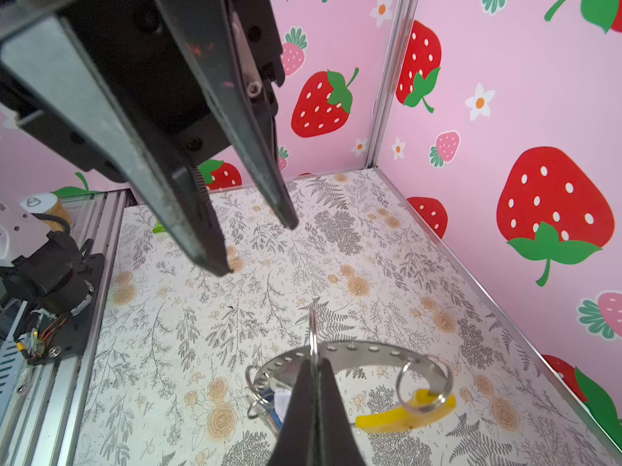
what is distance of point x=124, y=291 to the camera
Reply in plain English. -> Approximately 0.512 meters.
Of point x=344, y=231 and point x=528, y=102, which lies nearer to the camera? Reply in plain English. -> Should be point x=528, y=102.
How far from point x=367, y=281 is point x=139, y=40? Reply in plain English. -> Somewhere around 0.523 meters.
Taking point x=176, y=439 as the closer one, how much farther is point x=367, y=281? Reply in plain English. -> It's 0.187 meters farther away.
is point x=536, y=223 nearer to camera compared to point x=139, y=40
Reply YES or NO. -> NO
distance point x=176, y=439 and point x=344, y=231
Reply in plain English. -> About 0.473 meters apart.
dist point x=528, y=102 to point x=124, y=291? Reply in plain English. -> Just about 0.798 meters.
